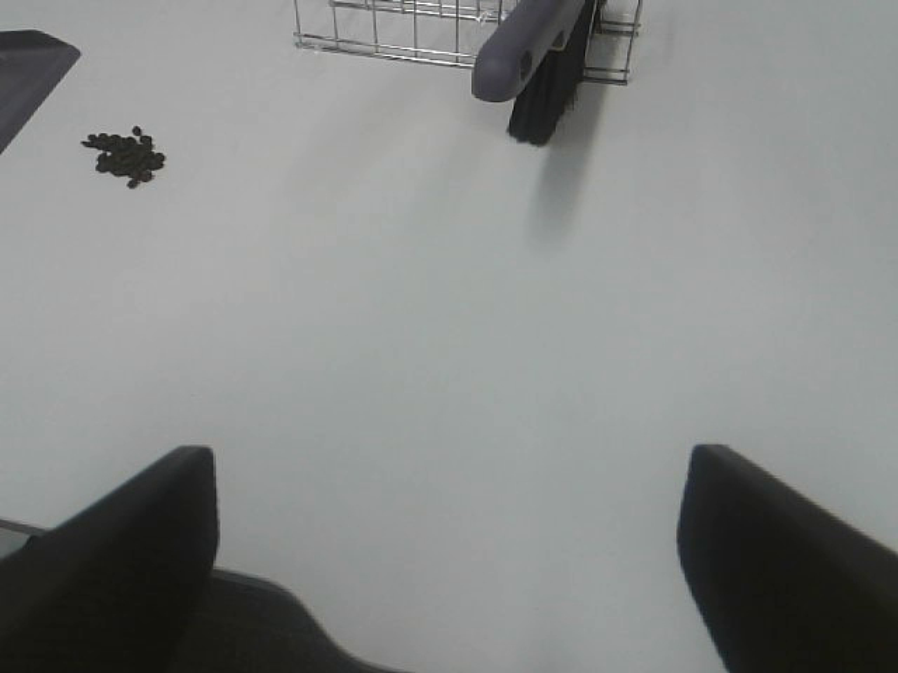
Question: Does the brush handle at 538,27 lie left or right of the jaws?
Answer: Right

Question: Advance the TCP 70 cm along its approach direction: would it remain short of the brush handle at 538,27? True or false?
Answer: False

